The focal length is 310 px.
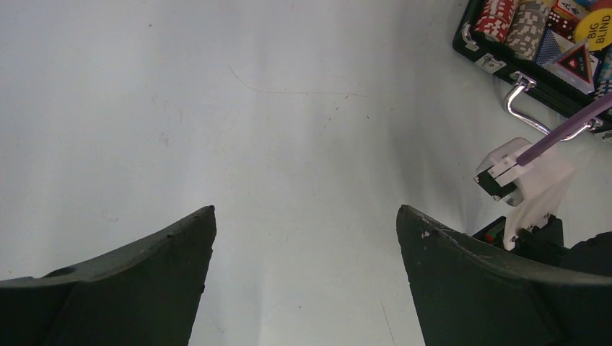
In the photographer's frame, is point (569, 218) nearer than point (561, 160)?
No

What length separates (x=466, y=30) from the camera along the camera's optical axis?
1.220 ft

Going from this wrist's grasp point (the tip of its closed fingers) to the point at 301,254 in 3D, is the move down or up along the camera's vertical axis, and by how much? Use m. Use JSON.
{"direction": "down", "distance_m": 0.069}

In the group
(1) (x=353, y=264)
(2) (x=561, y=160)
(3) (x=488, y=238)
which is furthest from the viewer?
(1) (x=353, y=264)

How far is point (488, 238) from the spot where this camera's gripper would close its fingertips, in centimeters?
18.7

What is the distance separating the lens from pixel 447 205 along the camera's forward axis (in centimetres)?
37.4

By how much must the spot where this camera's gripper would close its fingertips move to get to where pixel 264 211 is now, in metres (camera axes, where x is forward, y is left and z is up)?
(0.183, 0.045, -0.022)

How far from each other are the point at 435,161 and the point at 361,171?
9.7 centimetres

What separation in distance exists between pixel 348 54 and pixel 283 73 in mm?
84

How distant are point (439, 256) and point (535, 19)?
0.420 meters

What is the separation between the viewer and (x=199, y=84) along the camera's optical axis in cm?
33.5

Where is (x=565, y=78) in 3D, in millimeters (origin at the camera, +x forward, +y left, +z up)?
(383, -321, 118)

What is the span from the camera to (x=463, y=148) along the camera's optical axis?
38.7 centimetres

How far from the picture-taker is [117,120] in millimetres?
315

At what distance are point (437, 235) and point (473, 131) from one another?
343mm

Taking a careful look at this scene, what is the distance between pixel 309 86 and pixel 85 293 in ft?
1.063

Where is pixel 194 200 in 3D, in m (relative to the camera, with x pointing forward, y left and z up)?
(0.320, 0.118, -0.028)

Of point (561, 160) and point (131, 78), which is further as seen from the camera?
point (131, 78)

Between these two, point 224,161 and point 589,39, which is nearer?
point 224,161

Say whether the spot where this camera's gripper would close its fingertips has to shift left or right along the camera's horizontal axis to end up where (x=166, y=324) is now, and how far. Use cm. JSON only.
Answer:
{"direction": "left", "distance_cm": 4.3}

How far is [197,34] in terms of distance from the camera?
340mm

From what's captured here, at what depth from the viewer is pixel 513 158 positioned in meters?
0.227

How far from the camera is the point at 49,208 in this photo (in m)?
0.294

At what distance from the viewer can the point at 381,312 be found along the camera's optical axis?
1.128 ft

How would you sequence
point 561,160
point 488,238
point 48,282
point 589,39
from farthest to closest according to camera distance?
1. point 589,39
2. point 488,238
3. point 561,160
4. point 48,282

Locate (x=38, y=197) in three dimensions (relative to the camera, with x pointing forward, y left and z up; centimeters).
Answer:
(29.4, 25.8, -2.3)

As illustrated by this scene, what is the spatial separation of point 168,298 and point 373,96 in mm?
326
